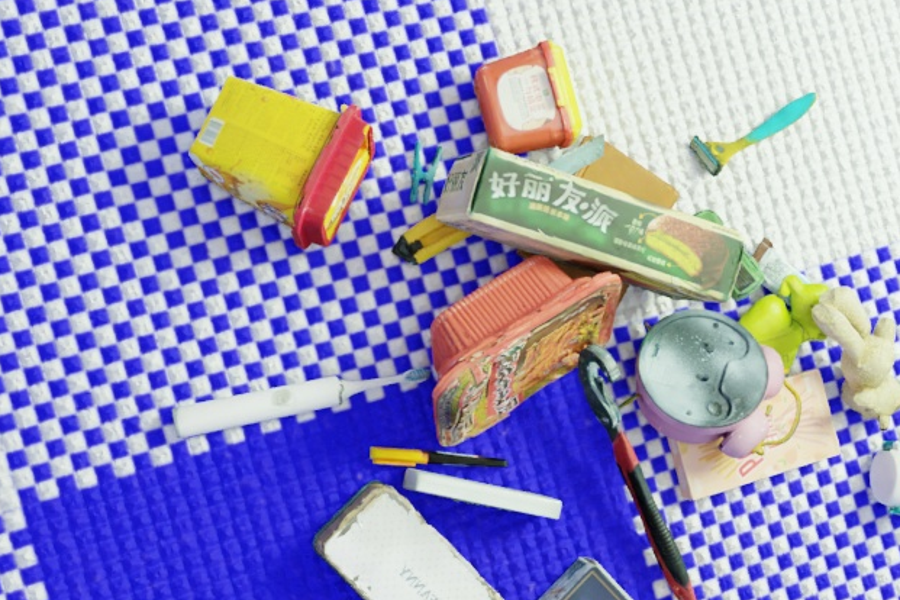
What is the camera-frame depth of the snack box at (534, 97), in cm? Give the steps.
Opposite edges: (538, 43), (567, 146)
Real size across the view ≈ 9.5 cm
Size in pixels = √((567 − 538)² + (146 − 43)²) = 107 px
Focal length ≈ 1330 px
Distance from the camera = focal length × real size / size in pixels = 1330 × 9.5 / 107 = 118.1 cm
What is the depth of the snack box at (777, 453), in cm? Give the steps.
Opposite edges: (672, 460), (830, 410)
Real size across the view ≈ 15.4 cm
Size in pixels = √((830 − 672)² + (460 − 410)²) = 166 px
Distance from the camera = focal length × real size / size in pixels = 1330 × 15.4 / 166 = 123.4 cm
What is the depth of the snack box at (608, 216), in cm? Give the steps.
Opposite edges: (446, 181), (737, 276)
Real size across the view ≈ 25.9 cm
Size in pixels = √((737 − 446)² + (276 − 181)²) = 306 px
Distance from the camera = focal length × real size / size in pixels = 1330 × 25.9 / 306 = 112.6 cm
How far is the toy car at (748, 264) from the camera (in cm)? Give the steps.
Opposite edges: (710, 209), (749, 297)
Real size across the view ≈ 8.8 cm
Size in pixels = √((749 − 710)² + (297 − 209)²) = 96 px
Distance from the camera = focal length × real size / size in pixels = 1330 × 8.8 / 96 = 121.9 cm
